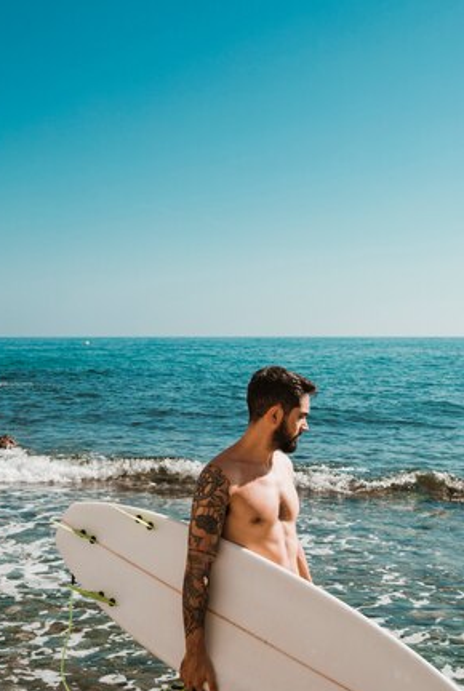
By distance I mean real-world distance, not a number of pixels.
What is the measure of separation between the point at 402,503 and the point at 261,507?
9.57 meters

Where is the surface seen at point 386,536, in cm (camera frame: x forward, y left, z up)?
(984, -227, -282)

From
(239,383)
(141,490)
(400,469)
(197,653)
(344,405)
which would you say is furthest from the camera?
(239,383)

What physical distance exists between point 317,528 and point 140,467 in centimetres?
550

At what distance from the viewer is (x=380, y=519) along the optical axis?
10.9m

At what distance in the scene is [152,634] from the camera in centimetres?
382

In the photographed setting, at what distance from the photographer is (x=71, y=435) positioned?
19.4 meters

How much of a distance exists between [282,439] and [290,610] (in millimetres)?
907

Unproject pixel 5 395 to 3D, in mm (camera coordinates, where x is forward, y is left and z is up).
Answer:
(29655, 10071, -2278)

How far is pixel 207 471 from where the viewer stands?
3080 mm

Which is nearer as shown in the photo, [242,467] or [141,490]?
[242,467]

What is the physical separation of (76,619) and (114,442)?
12.0 meters

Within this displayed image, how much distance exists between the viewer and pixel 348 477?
14026 millimetres

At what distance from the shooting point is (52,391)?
109 ft

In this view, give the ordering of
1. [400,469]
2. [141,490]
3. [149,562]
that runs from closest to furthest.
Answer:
[149,562]
[141,490]
[400,469]

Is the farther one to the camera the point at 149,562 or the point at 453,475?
the point at 453,475

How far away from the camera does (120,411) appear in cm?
2556

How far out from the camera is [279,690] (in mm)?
3242

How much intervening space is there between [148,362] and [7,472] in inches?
2073

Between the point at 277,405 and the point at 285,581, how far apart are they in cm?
91

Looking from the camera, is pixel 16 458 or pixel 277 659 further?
pixel 16 458

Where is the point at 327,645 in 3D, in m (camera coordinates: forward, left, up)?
(3.29, -0.47, -1.50)

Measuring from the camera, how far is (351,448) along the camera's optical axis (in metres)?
18.3
